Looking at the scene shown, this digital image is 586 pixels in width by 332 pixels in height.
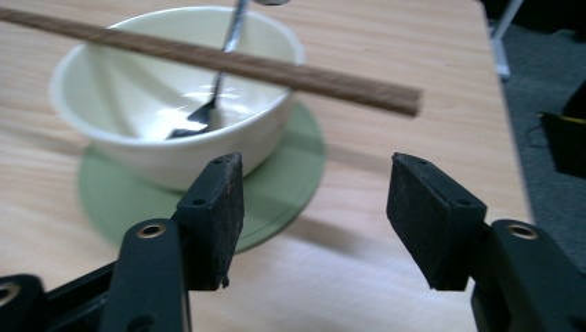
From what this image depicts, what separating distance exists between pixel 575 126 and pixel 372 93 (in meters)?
1.473

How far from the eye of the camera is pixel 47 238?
16.5 cm

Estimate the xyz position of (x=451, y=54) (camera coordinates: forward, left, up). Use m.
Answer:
(0.291, -0.155, 0.108)

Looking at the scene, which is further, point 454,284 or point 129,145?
point 129,145

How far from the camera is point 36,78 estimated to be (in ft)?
0.850

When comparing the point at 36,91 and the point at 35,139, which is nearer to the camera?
the point at 35,139

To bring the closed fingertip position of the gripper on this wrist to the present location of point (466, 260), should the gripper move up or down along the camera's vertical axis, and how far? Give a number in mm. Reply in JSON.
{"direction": "down", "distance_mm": 17}

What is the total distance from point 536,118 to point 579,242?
549 millimetres

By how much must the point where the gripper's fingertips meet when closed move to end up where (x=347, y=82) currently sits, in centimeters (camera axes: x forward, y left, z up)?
(1.3, -1.4, 4.1)

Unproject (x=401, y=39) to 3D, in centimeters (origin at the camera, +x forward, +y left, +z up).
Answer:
(30.8, -11.2, 13.0)

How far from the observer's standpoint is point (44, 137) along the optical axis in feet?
0.700

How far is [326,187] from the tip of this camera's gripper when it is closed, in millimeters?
77

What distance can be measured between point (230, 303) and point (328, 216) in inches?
2.76

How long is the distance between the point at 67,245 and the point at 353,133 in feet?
0.619

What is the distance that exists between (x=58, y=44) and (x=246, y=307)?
319 millimetres

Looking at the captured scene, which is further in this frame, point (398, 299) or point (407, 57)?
point (407, 57)

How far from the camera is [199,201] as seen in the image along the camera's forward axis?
0.072 m

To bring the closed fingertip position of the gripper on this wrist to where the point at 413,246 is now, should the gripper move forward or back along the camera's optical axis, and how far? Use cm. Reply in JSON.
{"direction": "back", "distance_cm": 2.5}

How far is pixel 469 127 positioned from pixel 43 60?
37.5cm

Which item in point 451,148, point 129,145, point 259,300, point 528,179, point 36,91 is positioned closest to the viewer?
point 129,145

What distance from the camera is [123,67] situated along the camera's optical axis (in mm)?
179

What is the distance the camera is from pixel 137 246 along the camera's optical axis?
0.201 feet

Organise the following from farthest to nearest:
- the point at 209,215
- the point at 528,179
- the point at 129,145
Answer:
1. the point at 528,179
2. the point at 129,145
3. the point at 209,215

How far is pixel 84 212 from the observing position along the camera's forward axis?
0.171 meters

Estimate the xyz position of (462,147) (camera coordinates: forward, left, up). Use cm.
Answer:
(21.2, -12.0, 1.3)

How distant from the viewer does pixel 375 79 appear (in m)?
0.263

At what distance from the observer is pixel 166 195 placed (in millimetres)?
177
